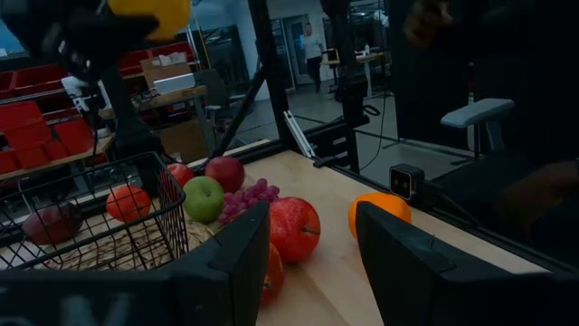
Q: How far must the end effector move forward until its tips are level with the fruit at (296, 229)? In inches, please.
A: Around 8.3 in.
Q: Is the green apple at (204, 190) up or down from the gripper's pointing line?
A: Down.
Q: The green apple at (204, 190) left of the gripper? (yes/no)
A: Yes.
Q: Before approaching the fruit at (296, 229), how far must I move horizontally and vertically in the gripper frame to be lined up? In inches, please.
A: Left: 0.2 in, down: 5.5 in.
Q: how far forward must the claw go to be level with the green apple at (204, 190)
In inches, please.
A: Around 14.5 in.
